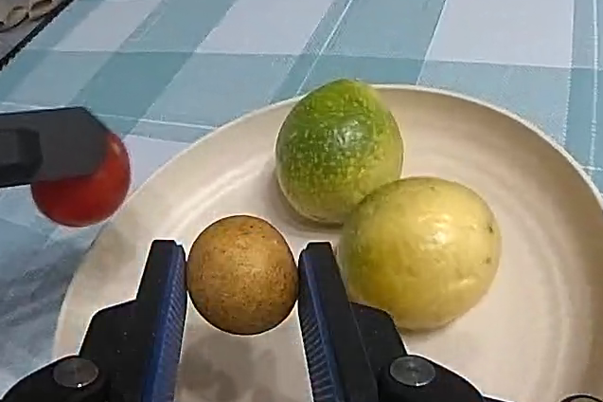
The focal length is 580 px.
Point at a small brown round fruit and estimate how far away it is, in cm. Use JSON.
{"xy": [243, 275], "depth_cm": 11.5}
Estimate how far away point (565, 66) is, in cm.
24.8
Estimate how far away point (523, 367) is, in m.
0.154
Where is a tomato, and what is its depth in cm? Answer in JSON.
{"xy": [84, 188], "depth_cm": 16.2}
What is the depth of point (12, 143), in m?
0.140
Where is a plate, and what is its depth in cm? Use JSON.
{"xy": [573, 320], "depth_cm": 15.4}
